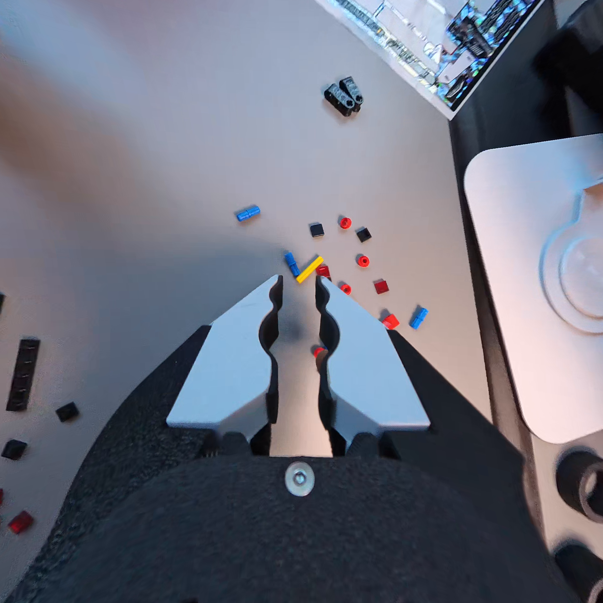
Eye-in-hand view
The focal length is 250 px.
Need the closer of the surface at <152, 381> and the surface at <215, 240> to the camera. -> the surface at <152, 381>
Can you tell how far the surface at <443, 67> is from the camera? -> around 20.0 cm
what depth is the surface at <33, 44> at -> around 16.1 cm
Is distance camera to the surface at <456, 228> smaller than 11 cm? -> no
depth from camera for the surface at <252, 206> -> around 17.3 cm
